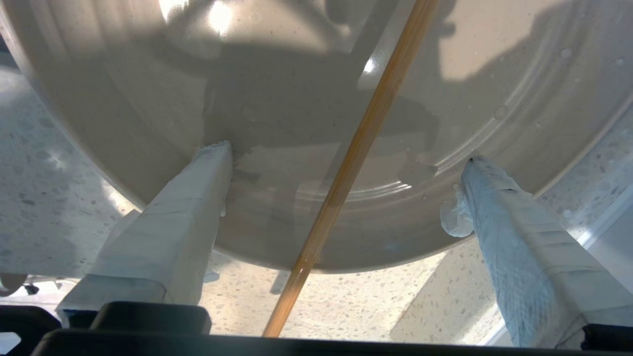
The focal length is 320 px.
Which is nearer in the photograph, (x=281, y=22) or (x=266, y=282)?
(x=281, y=22)

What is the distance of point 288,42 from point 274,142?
40mm

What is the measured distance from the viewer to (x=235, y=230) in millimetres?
135

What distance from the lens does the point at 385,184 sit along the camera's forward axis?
155 mm

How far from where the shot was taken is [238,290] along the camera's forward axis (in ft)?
0.604

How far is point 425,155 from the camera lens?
15.1 centimetres

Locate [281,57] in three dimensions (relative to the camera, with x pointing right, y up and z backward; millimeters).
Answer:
(-14, 46, -121)

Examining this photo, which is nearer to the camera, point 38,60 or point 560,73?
point 38,60

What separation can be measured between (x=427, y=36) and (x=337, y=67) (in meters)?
0.038

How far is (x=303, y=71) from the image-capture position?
0.410 feet

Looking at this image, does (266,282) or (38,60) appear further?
(266,282)

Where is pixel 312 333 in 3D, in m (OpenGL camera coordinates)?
(-0.004, -0.105, -0.217)

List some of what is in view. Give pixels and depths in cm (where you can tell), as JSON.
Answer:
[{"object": "wet cream-white dish", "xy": [277, 98], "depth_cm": 12.8}, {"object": "speckled counter", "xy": [375, 297], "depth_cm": 21.0}, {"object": "thin orange-brown stick", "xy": [356, 148]}]

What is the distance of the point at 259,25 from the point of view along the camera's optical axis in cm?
11.5

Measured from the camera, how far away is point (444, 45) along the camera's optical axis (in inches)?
5.10

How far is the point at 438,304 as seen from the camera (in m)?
0.196

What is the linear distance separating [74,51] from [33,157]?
0.188 ft
